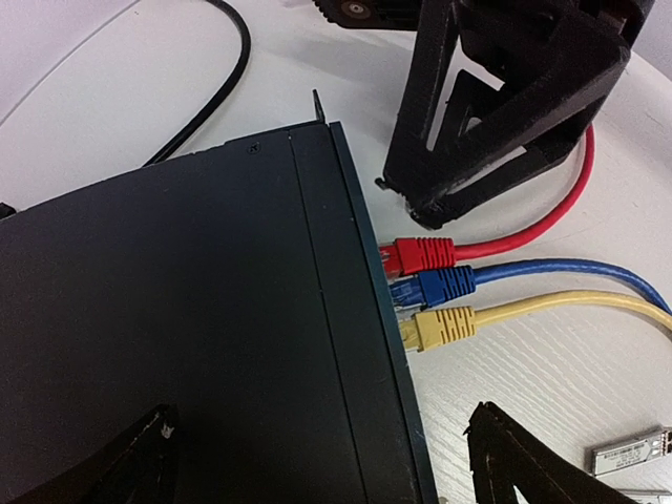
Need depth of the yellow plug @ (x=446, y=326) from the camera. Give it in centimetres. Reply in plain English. The distance from the camera to the yellow plug @ (x=446, y=326) is 11.6 cm.
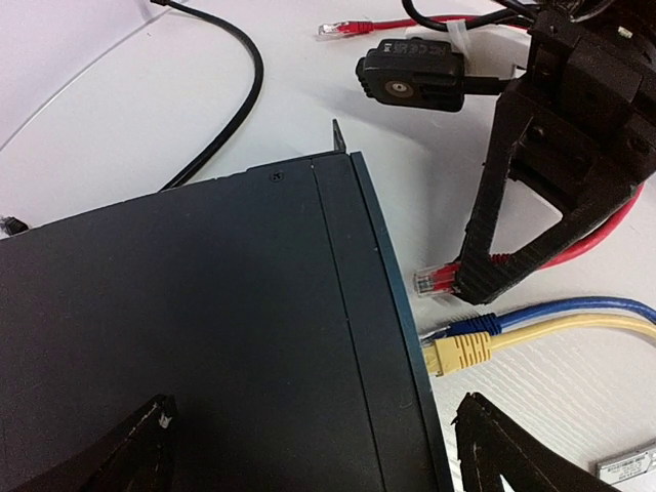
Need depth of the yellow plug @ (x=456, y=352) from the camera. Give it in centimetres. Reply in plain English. The distance from the camera to the yellow plug @ (x=456, y=352) is 11.2 cm.
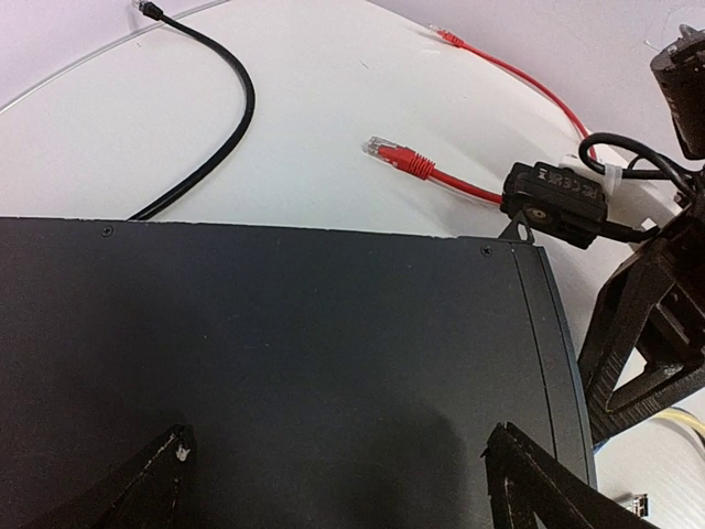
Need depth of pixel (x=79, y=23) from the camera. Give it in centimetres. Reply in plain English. The distance from the camera to pixel (x=79, y=23) is 26.1 cm.
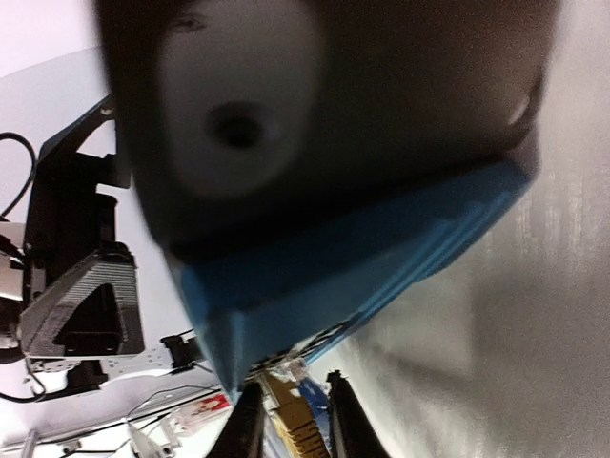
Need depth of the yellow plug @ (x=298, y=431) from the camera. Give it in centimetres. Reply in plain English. The distance from the camera to the yellow plug @ (x=298, y=431) is 8.4 cm.
